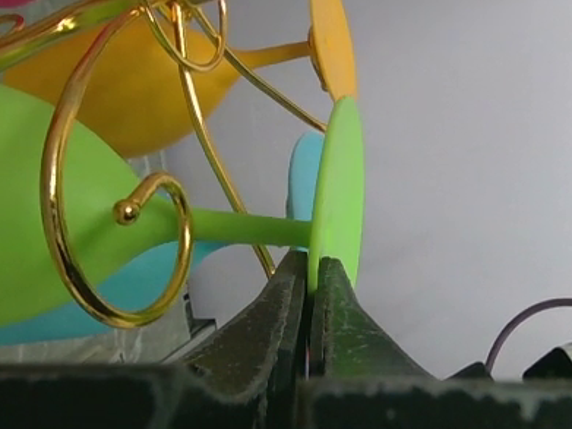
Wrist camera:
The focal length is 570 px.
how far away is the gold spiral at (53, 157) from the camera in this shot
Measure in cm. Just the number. 13.2
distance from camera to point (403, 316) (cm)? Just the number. 76.7
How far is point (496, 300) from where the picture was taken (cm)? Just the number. 72.6
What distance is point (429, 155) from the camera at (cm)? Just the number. 71.1
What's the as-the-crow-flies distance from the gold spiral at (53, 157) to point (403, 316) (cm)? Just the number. 68.6
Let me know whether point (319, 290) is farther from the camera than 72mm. yes
